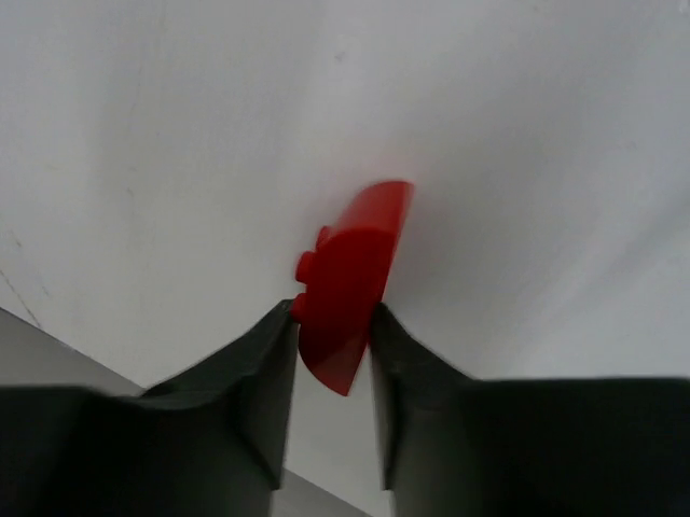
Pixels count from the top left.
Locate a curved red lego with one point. x=353, y=282
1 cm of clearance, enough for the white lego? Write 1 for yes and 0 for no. I can't see the white lego here.
